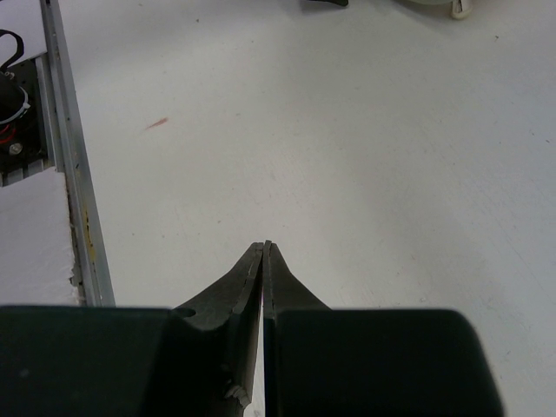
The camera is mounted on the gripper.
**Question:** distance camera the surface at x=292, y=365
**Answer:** 30 mm.

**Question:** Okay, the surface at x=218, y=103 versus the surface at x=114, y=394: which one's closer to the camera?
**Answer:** The surface at x=114, y=394.

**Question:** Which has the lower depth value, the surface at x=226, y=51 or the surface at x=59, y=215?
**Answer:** The surface at x=59, y=215.

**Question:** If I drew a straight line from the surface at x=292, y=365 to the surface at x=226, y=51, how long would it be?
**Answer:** 514 mm.

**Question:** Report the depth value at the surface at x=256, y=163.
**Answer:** 398 mm.

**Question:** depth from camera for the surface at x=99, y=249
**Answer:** 391 mm.

